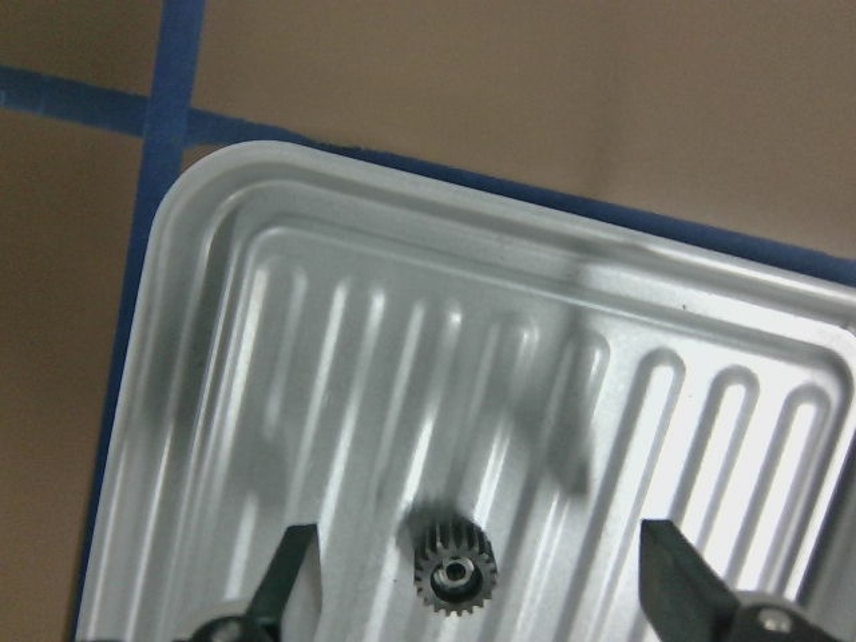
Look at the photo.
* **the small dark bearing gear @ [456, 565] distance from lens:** 16 cm
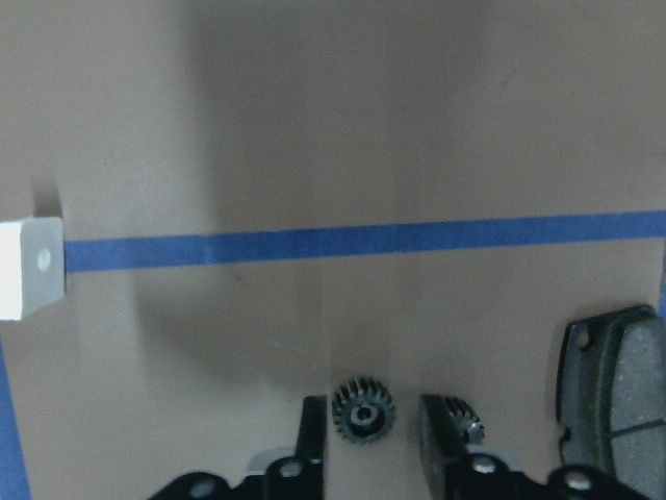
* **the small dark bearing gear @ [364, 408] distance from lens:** 17 cm
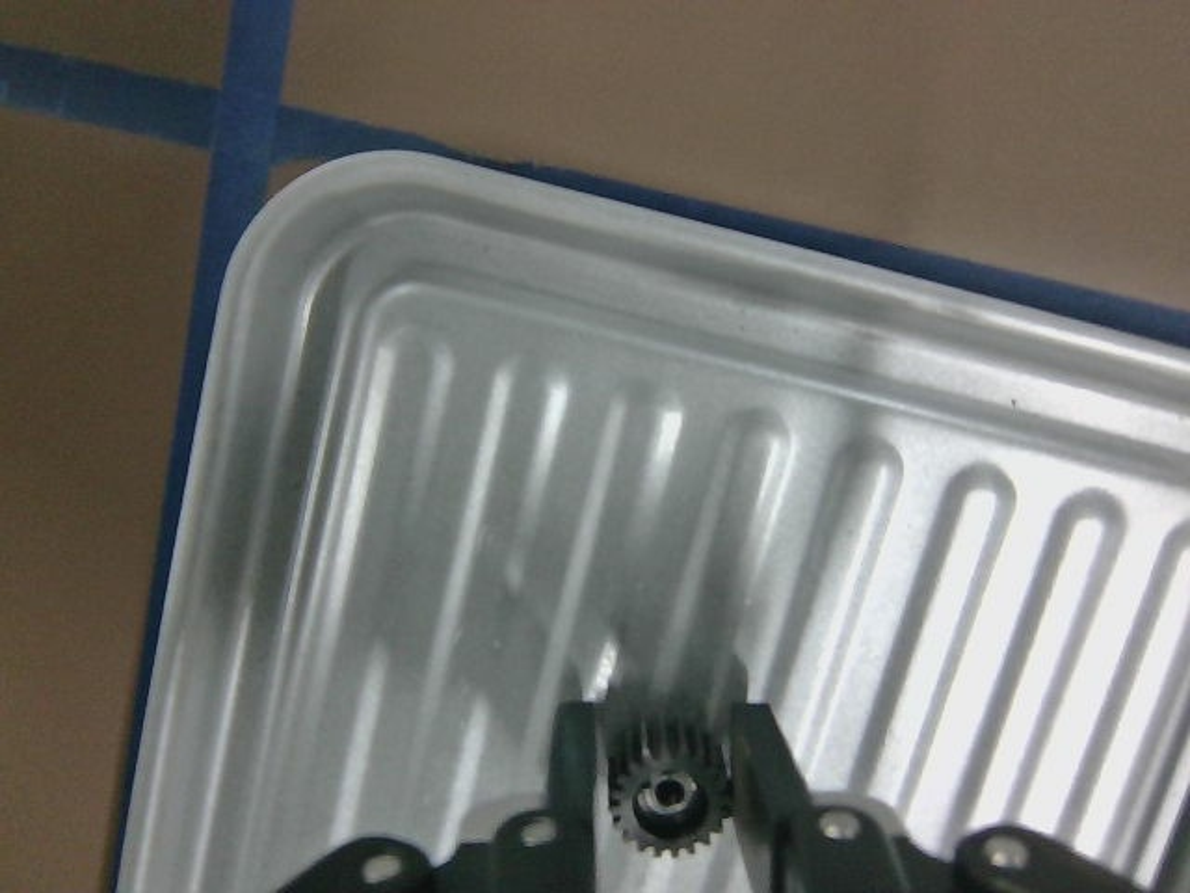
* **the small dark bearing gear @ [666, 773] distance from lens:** 15 cm
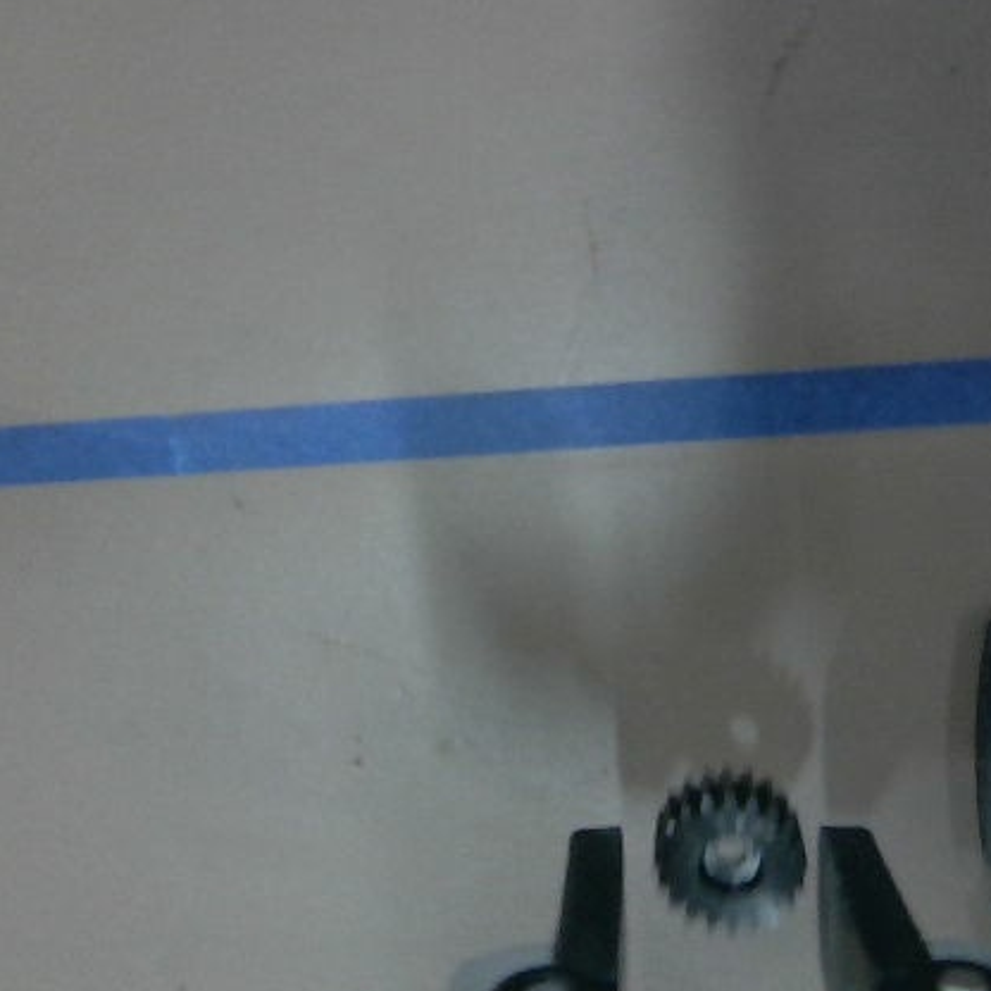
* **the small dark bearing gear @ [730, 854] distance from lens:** 18 cm
